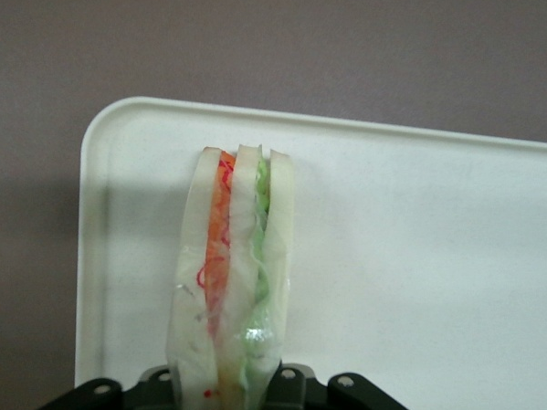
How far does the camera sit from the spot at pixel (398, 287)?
Looks like 0.225 metres.
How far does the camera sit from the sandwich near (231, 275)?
Looks like 0.125 metres.
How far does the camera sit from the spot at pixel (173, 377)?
Looks like 0.109 metres.
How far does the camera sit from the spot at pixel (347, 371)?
Looks like 0.221 metres.
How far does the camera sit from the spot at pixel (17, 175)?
Looks like 0.195 metres.
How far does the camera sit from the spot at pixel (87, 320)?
Looks like 0.192 metres.
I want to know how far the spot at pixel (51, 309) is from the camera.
The depth is 0.201 metres.
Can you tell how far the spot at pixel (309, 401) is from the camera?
0.105 metres, roughly.
